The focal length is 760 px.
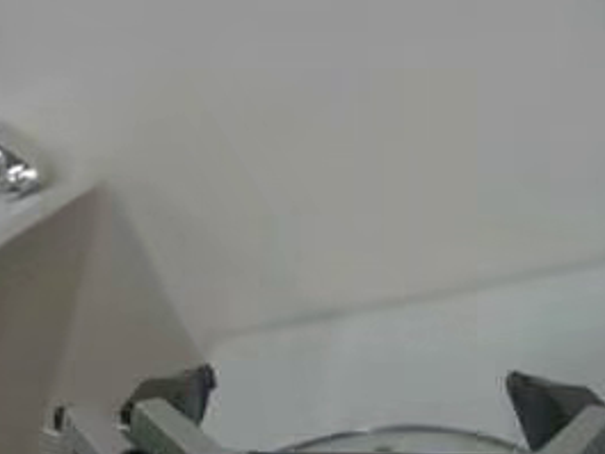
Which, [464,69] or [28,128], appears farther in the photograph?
[28,128]

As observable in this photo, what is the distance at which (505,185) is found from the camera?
28.97 inches

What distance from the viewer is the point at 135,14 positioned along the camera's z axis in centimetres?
75.6

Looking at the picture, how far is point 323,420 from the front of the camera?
1.973 ft

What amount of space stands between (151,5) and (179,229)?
230 millimetres

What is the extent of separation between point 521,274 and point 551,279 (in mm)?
29

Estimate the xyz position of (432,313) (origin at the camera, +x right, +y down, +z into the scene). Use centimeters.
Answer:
(12.9, 8.5, 73.9)

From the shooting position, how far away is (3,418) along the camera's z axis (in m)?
0.905

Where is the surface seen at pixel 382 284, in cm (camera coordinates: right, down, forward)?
(8.4, 5.9, 78.1)

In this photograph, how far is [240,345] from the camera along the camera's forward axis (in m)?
0.787

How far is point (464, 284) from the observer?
765mm

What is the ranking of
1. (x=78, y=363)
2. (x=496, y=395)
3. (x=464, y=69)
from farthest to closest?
(x=78, y=363) > (x=464, y=69) > (x=496, y=395)

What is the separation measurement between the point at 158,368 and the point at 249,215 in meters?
0.209

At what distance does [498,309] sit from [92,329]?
447 mm

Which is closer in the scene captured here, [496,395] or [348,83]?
[496,395]

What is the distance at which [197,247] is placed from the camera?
2.647 feet

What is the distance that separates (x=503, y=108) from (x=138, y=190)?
0.385 m

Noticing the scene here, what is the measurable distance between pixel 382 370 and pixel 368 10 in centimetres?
33.8

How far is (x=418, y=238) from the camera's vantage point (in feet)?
2.503

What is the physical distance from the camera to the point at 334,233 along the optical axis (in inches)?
30.58

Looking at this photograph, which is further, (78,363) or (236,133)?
(78,363)

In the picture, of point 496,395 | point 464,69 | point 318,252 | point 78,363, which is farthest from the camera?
point 78,363

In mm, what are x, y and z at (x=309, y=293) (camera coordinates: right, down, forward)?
(8, 69, 797)
